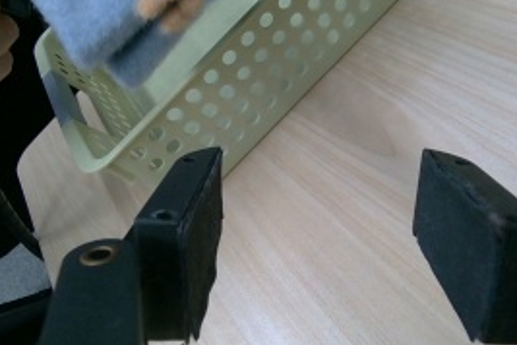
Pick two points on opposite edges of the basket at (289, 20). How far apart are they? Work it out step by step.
Real size ~ 23.2 cm
Opposite edges: (62, 130), (394, 1)
Size in pixels = sqrt((394 - 62)**2 + (130 - 1)**2) = 356 px
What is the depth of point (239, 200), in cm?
27.7
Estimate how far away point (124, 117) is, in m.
0.346
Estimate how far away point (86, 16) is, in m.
0.151
